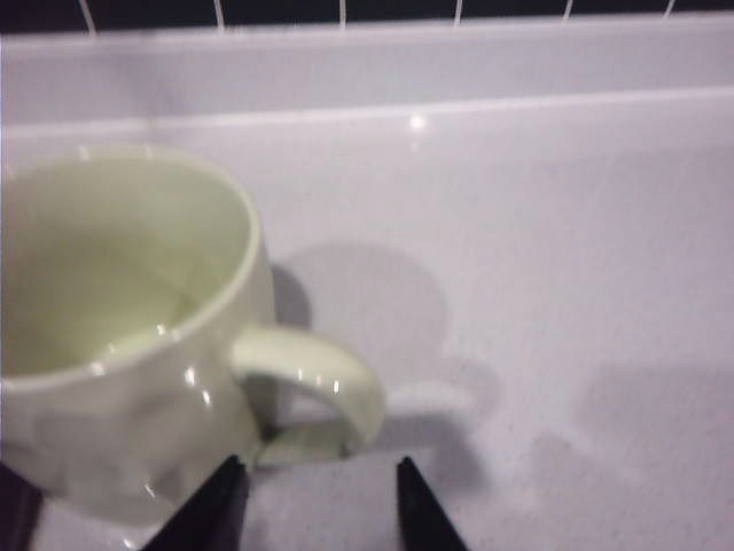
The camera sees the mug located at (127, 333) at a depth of 0.207m.
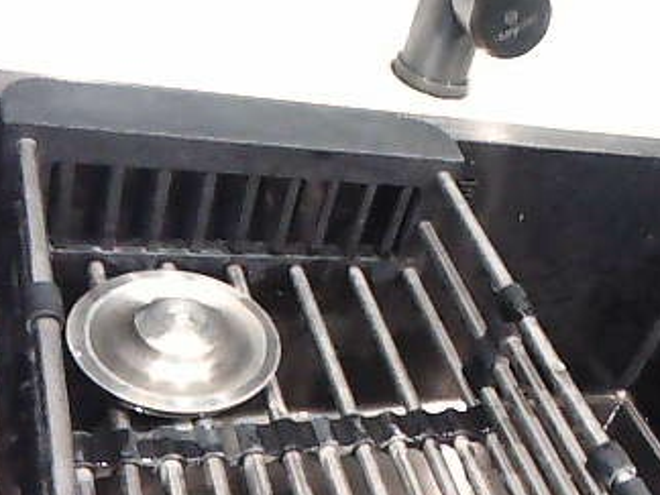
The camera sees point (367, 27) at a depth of 0.579m.
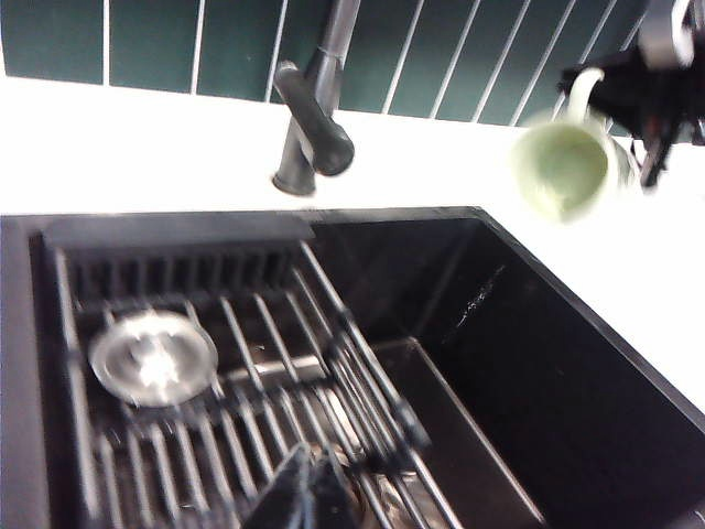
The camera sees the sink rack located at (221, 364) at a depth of 0.414m.
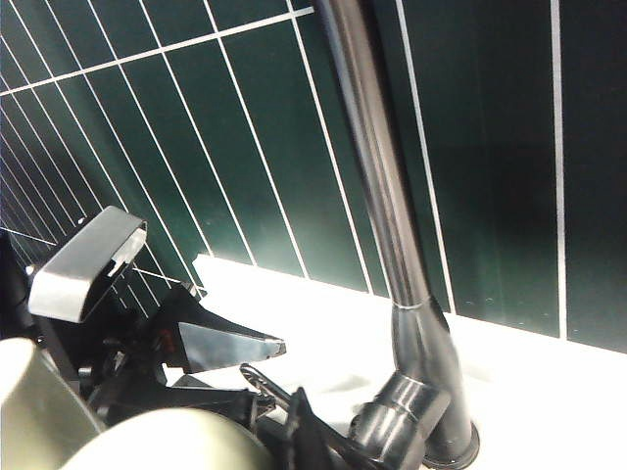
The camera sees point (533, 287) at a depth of 0.298m.
